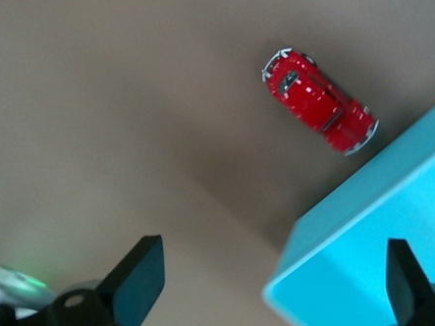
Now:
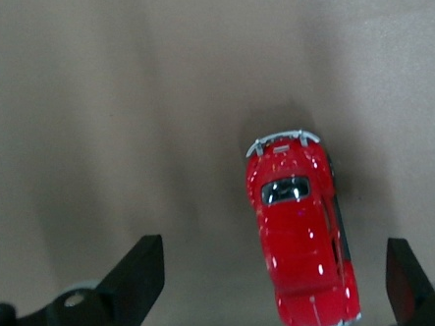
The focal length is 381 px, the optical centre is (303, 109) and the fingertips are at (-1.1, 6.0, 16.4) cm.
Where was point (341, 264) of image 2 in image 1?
[340, 100]
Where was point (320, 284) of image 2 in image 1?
[337, 115]
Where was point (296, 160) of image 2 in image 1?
[286, 67]
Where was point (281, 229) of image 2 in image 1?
[298, 103]
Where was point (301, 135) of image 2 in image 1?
[281, 52]
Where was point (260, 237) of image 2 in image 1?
[290, 111]
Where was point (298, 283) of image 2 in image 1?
[325, 122]
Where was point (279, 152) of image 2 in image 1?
[276, 68]
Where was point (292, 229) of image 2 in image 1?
[304, 99]
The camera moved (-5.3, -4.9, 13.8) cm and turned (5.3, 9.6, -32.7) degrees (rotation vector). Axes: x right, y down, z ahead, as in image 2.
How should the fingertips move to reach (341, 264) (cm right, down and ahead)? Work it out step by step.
Same point in image 1: (340, 100)
Lens distortion: small
With the camera's turn undone = (340, 100) rotated by (-5.3, -9.6, 32.7) degrees = (269, 137)
Disparity in y = 137 - 264 = -127 px
Pixels from centre = 137 - 109 = 28 px
Depth = (focal length × move down - pixels from centre × move ahead) / disparity = (381 × (-4.9) - 28 × 13.8) / (-127) = (-1866.9 - 386.4) / (-127) = -2253.3 / (-127) = 17.7 cm
Right of the camera = (x - centre x) × depth / focal length = (341 - 303) × 17.7 / 381 = 1.8 cm
Down from the camera = (y - centre y) × depth / focal length = (264 - 109) × 17.7 / 381 = 7.2 cm
From the fingertips = (right, down, depth) - fingertips = (1.8, 7.2, 17.7) - (-1.1, 6.0, 16.4) = (2.9, 1.2, 1.3) cm
Between the fingers? maybe
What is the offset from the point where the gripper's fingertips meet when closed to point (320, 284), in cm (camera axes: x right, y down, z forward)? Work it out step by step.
Same point in image 1: (337, 115)
Lens distortion: small
With the camera's turn undone = (337, 115) rotated by (-5.3, -9.6, 32.7) degrees = (258, 148)
Disparity in y = 148 - 284 = -136 px
Pixels from centre = 148 - 109 = 39 px
Depth = (focal length × move down - pixels from centre × move ahead) / disparity = (381 × (-4.9) - 39 × 13.8) / (-136) = (-1866.9 - 538.2) / (-136) = -2405.1 / (-136) = 17.7 cm
Right of the camera = (x - centre x) × depth / focal length = (320 - 303) × 17.7 / 381 = 0.8 cm
Down from the camera = (y - centre y) × depth / focal length = (284 - 109) × 17.7 / 381 = 8.1 cm
From the fingertips = (right, down, depth) - fingertips = (0.8, 8.1, 17.7) - (-1.1, 6.0, 16.4) = (1.9, 2.1, 1.3) cm
Between the fingers? no
